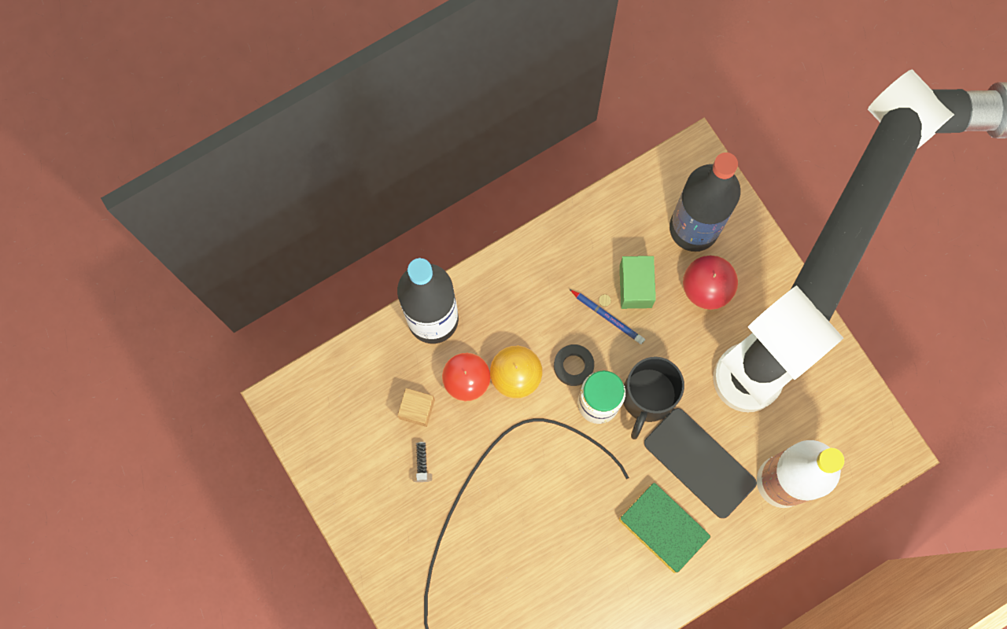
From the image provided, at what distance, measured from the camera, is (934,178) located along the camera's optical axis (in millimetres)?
2667

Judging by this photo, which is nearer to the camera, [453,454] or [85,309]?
[453,454]

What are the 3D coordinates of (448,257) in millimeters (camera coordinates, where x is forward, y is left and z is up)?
(2637, 107, 112)

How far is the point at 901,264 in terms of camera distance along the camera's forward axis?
2630 mm

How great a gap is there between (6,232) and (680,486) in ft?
4.88

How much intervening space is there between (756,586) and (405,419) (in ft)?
2.98

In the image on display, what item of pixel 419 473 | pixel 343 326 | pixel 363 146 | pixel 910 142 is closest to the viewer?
pixel 910 142

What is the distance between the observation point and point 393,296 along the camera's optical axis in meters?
2.62

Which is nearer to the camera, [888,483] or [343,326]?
[888,483]

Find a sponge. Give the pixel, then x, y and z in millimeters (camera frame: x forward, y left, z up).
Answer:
[665,527], at (1887, -227, -300)

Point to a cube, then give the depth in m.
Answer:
(416, 407), 1.918 m

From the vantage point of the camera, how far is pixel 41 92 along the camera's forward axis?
271.2 cm

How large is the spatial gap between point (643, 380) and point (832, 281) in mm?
440

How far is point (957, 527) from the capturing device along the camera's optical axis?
8.280 feet

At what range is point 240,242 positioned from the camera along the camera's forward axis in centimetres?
217.8

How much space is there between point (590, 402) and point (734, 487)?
265mm

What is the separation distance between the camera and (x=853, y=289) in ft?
8.60

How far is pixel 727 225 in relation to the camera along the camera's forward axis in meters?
2.02

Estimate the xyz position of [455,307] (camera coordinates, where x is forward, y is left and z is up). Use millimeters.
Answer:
(1889, 67, 11)
